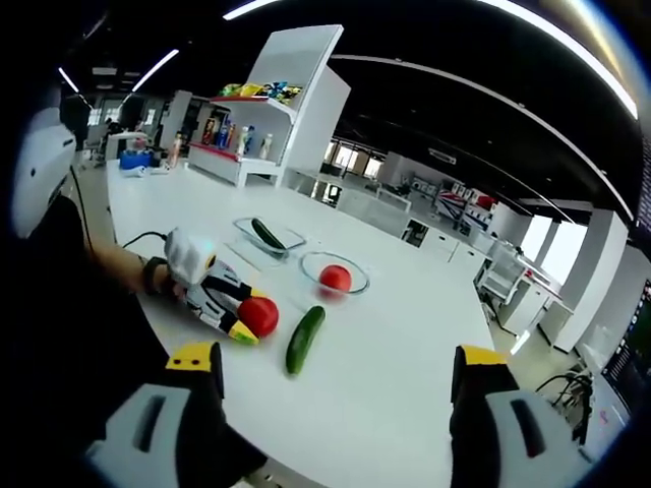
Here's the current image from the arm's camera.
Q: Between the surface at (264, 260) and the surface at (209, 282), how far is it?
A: 8.7 inches
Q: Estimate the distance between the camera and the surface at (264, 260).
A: 20.9 inches
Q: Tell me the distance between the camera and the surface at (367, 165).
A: 250.3 inches
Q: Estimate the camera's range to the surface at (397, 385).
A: 11.8 inches
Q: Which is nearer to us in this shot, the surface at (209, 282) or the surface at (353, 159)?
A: The surface at (209, 282)
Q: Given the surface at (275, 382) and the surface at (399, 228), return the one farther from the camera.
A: The surface at (399, 228)
